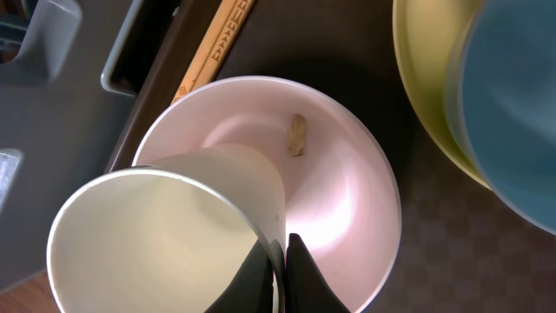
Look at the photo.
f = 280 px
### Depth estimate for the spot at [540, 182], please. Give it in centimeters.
13.0 centimeters

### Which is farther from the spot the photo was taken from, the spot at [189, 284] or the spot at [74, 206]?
the spot at [189, 284]

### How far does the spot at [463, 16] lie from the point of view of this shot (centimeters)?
13.3 centimeters

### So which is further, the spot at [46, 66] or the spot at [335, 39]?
the spot at [335, 39]

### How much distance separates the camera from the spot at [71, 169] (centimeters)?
15.7 centimeters

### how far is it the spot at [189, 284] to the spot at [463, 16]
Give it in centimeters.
18.0 centimeters

